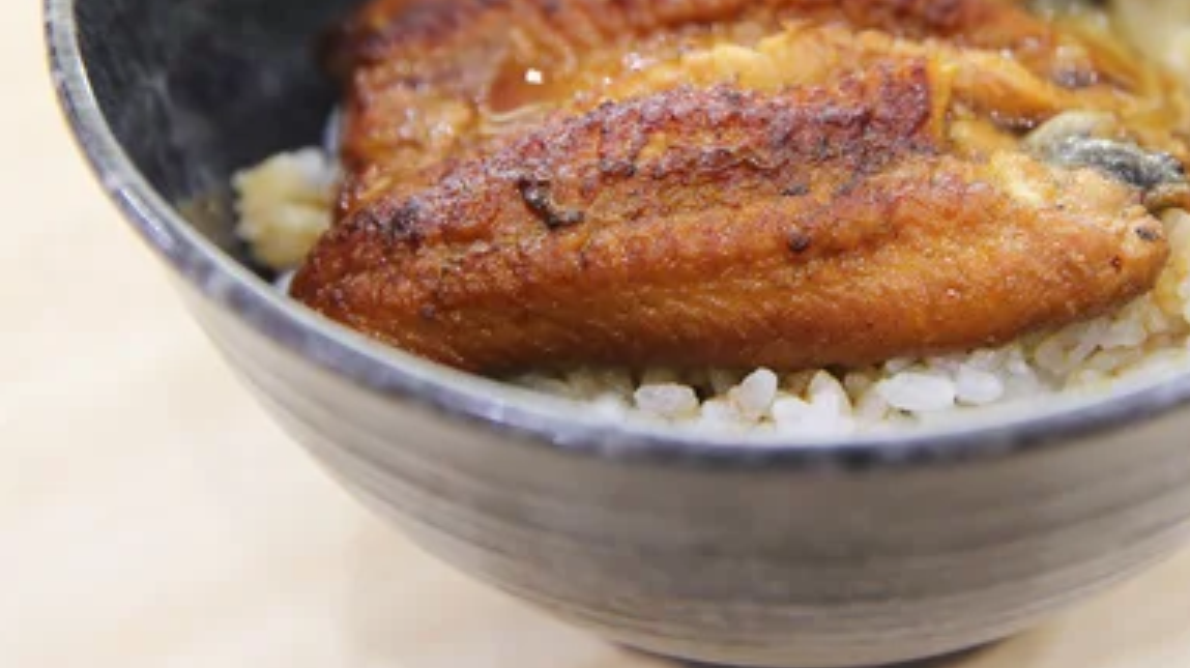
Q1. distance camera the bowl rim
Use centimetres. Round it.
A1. 19

